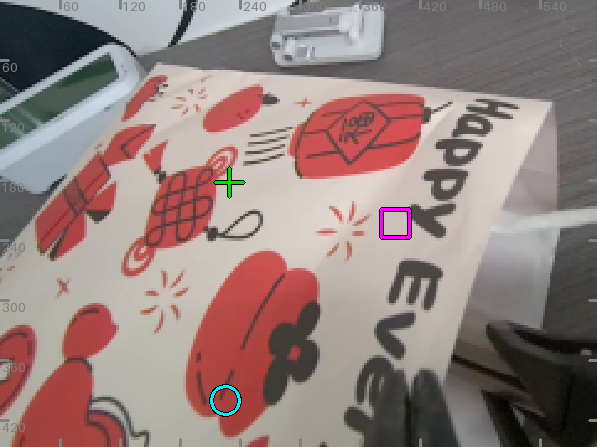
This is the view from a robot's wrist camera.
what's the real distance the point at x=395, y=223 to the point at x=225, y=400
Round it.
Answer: 0.07 m
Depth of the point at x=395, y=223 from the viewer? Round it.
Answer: 0.14 m
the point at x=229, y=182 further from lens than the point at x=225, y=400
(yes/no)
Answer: yes
